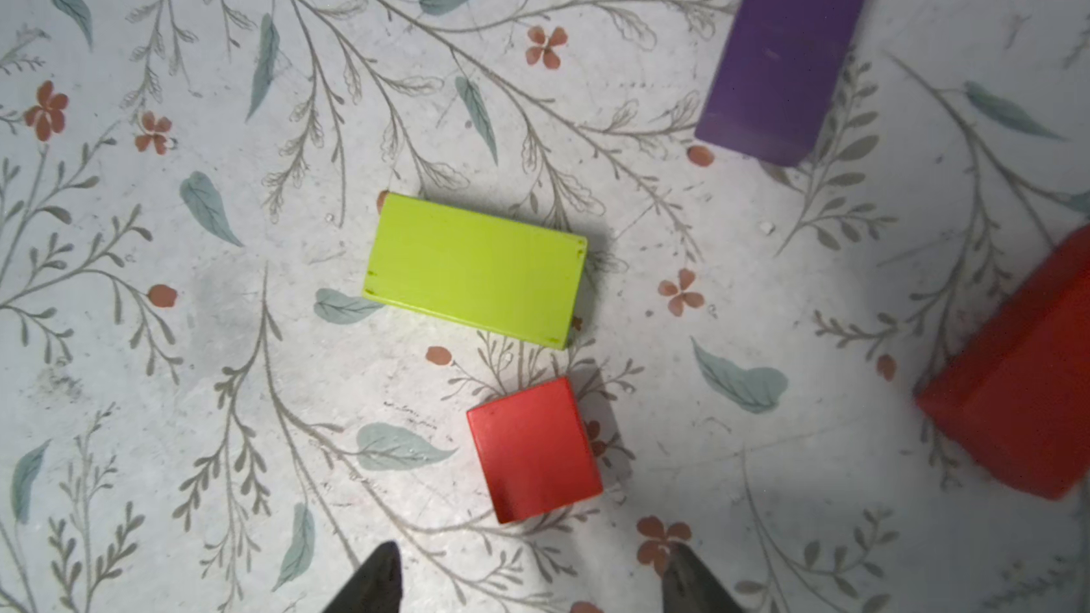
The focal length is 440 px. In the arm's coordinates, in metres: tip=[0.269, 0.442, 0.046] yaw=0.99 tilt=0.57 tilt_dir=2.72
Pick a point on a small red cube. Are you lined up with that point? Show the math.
Small red cube: at (535, 450)
Spot straight below the gripper: (549, 515)
Gap right in the image ≈ -0.003 m
Gap up in the image ≈ 0.021 m
Image right, in the arm's axes = (cos(yaw), sin(yaw)) = (cos(0.99), sin(0.99)) = (0.549, 0.836)
Image up, in the arm's axes = (-sin(yaw), cos(yaw)) = (-0.836, 0.549)
Move = gap right × image right + gap up × image up = -0.003 × (0.549, 0.836) + 0.021 × (-0.836, 0.549) = (-0.019, 0.009) m
Goal = tip + move = (0.269, 0.442) + (-0.019, 0.009) = (0.250, 0.451) m
Length of the move = √((-0.019)² + 0.009²) = 0.021 m
Lined up (within 0.02 m)? 0.021 ≥ 0.02, so no
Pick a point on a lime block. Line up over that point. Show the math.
Lime block: at (474, 269)
Spot straight below the gripper: (549, 515)
Gap right in the image ≈ -0.020 m
Gap up in the image ≈ 0.066 m
Image right, in the arm's axes = (cos(yaw), sin(yaw)) = (cos(0.99), sin(0.99)) = (0.549, 0.836)
Image up, in the arm's axes = (-sin(yaw), cos(yaw)) = (-0.836, 0.549)
Move = gap right × image right + gap up × image up = -0.020 × (0.549, 0.836) + 0.066 × (-0.836, 0.549) = (-0.066, 0.020) m
Goal = tip + move = (0.269, 0.442) + (-0.066, 0.020) = (0.203, 0.462) m
Length of the move = √((-0.066)² + 0.020²) = 0.069 m
Lined up already (within 0.02 m)? 0.069 ≥ 0.02, so no
